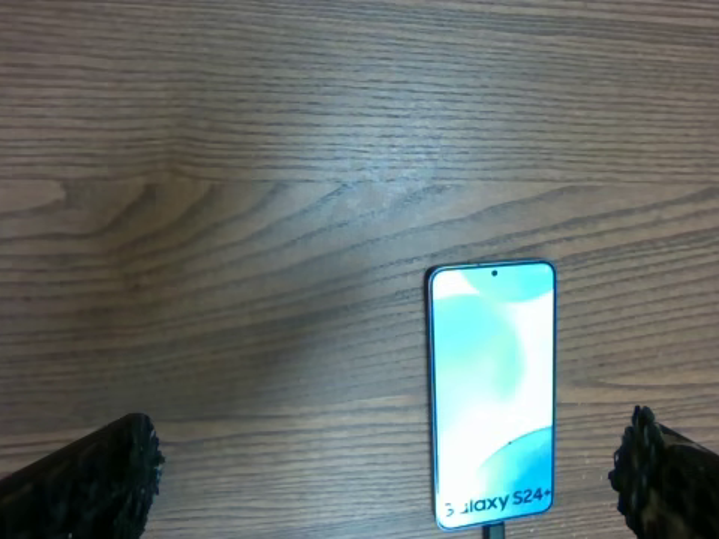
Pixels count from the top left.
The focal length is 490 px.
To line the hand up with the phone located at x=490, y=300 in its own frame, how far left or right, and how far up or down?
right by 5.2 centimeters, down by 6.2 centimeters

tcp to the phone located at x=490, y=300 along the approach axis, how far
about 16.5 centimeters

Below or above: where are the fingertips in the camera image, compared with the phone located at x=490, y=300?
below

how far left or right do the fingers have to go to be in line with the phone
right by 5.2 centimeters

